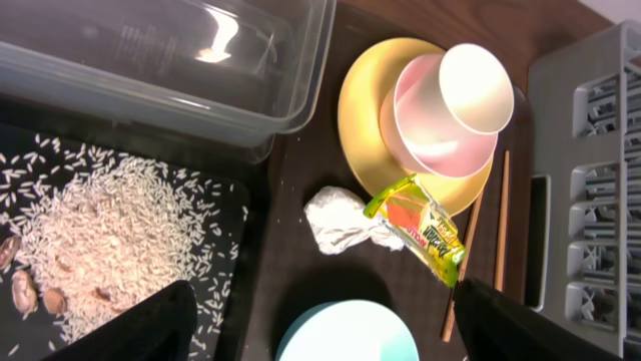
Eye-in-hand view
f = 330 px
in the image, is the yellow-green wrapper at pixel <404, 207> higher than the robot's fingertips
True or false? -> true
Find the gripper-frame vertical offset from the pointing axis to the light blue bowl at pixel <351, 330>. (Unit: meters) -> down: 0.162 meters
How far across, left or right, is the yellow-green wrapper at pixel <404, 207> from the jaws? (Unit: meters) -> right: 0.070 meters
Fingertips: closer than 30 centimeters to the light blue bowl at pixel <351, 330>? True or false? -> true
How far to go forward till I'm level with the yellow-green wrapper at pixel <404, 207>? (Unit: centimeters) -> 17.0 centimeters
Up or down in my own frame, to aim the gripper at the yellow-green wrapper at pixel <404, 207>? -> down
